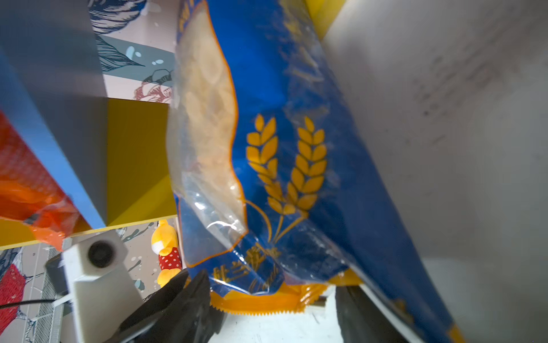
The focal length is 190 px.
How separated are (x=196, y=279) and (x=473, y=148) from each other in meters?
0.113

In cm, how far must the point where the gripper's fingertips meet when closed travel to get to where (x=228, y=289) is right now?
3.3

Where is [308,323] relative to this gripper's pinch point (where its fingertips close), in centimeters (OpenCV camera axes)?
(2.6, 5.2, 4.1)

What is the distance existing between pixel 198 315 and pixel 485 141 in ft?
0.392

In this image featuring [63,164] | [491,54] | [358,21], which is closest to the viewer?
[491,54]

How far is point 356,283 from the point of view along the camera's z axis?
2.90 inches

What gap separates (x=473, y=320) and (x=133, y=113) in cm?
40.8

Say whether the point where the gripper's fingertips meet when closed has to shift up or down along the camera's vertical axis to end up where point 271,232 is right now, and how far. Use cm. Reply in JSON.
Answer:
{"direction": "up", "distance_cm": 2.6}

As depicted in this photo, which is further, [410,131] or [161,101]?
[161,101]

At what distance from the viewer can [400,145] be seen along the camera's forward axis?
0.264 feet

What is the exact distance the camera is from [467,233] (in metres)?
0.065

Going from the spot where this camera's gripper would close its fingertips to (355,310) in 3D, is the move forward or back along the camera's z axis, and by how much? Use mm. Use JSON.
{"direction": "back", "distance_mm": 22}

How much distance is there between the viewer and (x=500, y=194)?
0.058 meters

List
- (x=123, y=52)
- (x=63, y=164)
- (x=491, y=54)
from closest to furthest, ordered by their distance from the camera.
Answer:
1. (x=491, y=54)
2. (x=63, y=164)
3. (x=123, y=52)

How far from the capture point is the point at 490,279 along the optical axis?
0.061m

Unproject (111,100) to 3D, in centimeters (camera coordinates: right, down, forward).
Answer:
(-25.9, -10.1, 30.7)

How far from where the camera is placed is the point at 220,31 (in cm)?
8.3

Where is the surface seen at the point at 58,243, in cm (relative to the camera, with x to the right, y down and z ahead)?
(-22.6, 7.3, 20.2)

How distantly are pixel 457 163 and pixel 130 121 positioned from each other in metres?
0.383

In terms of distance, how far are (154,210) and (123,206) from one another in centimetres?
3.5

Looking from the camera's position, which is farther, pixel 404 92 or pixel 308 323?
pixel 308 323

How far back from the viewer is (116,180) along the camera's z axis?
25.8cm

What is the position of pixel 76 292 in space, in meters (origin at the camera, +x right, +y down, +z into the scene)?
(-0.157, 0.092, 0.152)

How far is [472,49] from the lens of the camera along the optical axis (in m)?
0.061

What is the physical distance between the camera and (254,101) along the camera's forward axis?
0.078m

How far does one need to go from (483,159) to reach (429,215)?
0.024m

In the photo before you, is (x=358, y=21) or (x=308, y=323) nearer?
(x=358, y=21)
